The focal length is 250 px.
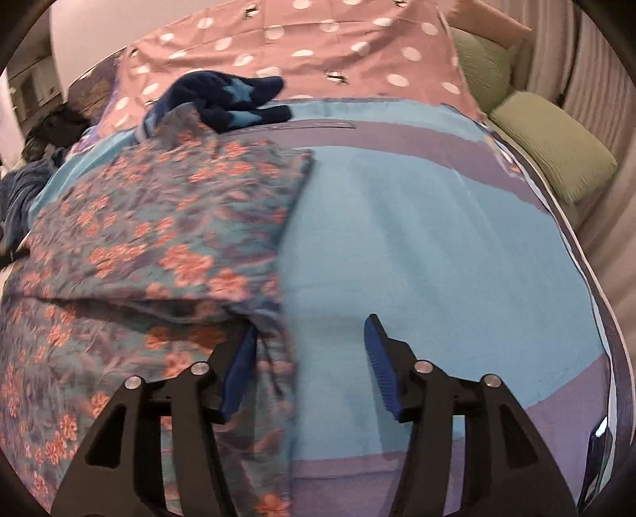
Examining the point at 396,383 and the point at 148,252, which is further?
the point at 148,252

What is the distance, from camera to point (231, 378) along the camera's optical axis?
0.07 m

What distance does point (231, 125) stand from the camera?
0.29 metres

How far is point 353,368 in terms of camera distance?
0.345 feet

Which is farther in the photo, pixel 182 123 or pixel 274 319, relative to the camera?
pixel 182 123

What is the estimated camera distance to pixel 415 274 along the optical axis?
140mm

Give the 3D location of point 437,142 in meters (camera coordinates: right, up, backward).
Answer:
(0.176, 0.168, -0.291)

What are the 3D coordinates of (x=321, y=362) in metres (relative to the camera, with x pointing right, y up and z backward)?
(0.003, -0.048, -0.107)

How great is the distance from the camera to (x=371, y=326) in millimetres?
106

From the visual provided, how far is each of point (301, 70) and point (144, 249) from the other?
70.7 centimetres

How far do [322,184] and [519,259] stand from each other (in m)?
0.20

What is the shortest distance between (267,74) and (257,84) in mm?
369

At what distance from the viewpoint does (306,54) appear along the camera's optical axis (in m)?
0.59

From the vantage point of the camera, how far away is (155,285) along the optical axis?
0.379 ft

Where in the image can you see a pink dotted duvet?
[318,43]

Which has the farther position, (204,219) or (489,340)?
(204,219)

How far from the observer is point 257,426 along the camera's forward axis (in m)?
0.08

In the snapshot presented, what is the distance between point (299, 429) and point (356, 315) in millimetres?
64
